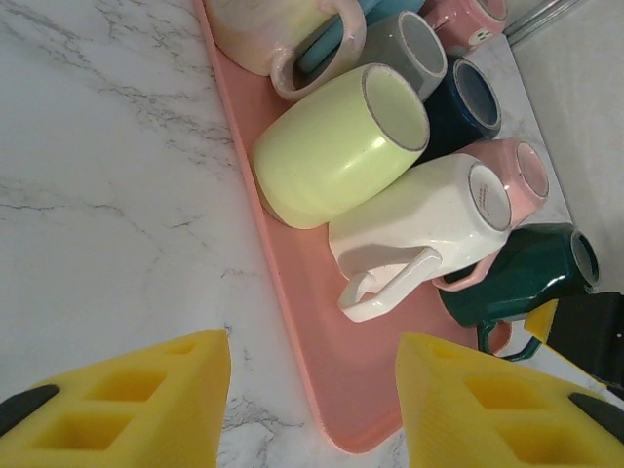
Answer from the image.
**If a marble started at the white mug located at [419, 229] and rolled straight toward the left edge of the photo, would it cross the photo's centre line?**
yes

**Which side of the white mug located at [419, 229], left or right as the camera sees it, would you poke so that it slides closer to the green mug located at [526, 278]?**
left

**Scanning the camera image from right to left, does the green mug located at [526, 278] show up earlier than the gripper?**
yes

